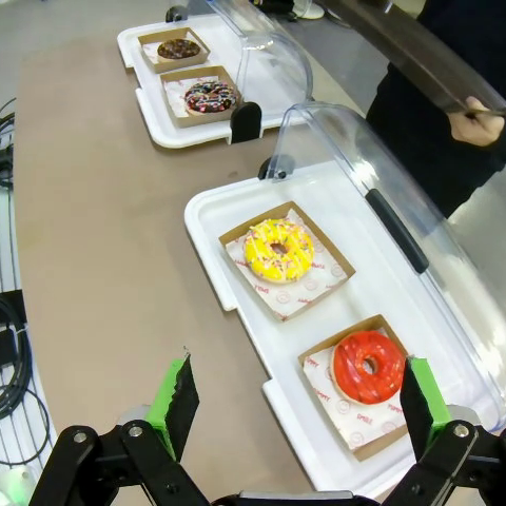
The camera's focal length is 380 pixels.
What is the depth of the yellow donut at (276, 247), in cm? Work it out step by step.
True size: about 9.4 cm
Opposite edges: (245, 253), (313, 249)
Size in pixels = sqrt((313 - 245)^2 + (253 - 249)^2) = 68 px
Distance from the camera = focal length * true size / size in pixels = 380 * 9.4 / 68 = 52.5 cm
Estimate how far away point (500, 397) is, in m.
0.294
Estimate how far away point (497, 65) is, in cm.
49.6
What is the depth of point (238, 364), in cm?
45.0
